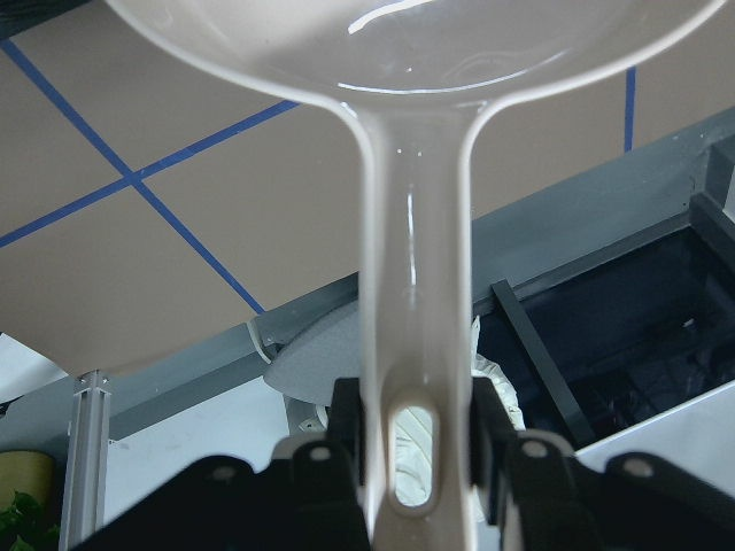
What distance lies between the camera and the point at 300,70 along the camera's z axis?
0.191m

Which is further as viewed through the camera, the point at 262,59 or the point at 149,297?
the point at 149,297

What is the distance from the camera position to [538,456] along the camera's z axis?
0.107m

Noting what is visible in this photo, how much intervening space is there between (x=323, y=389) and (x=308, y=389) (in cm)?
4.5

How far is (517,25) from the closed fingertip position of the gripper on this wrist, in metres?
0.140

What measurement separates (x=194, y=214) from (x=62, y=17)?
0.200 metres

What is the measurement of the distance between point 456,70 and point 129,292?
49.4cm

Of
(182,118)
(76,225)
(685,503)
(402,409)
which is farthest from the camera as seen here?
(76,225)

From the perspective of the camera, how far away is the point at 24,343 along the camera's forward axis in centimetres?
59.5

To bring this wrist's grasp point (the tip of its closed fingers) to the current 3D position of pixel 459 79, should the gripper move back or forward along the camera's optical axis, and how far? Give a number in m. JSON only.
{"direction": "forward", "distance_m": 0.036}

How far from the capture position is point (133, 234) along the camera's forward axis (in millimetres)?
525

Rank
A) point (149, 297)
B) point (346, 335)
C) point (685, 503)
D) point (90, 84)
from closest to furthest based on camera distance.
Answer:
1. point (685, 503)
2. point (90, 84)
3. point (149, 297)
4. point (346, 335)

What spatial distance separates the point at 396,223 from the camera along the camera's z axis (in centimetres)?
14.8

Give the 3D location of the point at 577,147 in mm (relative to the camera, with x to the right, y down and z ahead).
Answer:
(223, -141, 596)

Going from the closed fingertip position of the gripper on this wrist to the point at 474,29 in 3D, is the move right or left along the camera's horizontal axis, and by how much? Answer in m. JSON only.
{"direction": "right", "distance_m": 0.025}

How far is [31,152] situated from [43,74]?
7.2 cm

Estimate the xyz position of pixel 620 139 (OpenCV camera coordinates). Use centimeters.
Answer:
(27.6, -15.3, 60.5)

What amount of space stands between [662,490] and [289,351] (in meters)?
1.352

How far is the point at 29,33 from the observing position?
374 millimetres

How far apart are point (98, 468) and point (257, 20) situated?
57.1 centimetres

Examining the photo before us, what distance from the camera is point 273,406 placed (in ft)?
6.048

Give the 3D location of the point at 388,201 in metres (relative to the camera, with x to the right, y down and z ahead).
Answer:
(0.003, -0.020, 0.149)

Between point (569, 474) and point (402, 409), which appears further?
point (402, 409)

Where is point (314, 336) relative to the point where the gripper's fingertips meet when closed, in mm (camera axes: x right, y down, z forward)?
(-172, 122, 1218)

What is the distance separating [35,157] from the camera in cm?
44.1

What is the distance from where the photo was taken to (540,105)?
1.770 feet

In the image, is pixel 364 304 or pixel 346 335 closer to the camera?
pixel 364 304
